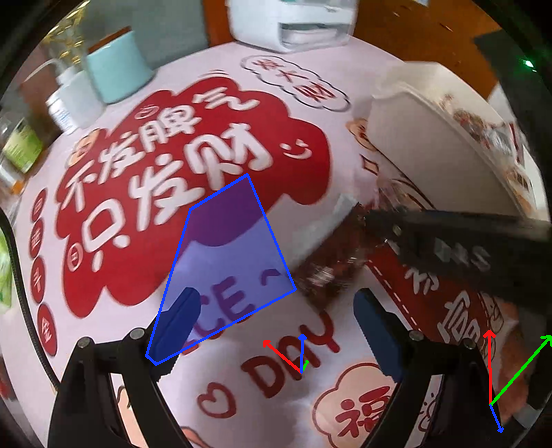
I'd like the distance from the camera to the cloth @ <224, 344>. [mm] Somewhere near 126 millimeters.
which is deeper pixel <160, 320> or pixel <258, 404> Pixel <258, 404>, it's more distant.
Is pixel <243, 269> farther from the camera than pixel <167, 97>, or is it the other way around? I'd go with pixel <167, 97>.
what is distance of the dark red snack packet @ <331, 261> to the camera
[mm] Close to 143 millimeters.
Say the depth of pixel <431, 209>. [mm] It's roughly 99 millimeters from the lens.
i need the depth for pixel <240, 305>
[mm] The camera is 137 millimeters from pixel <240, 305>.
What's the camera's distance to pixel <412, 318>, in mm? The camera is 132 millimeters from pixel <412, 318>.
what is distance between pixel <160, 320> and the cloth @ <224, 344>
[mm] Roughly 63 millimeters in a straight line.
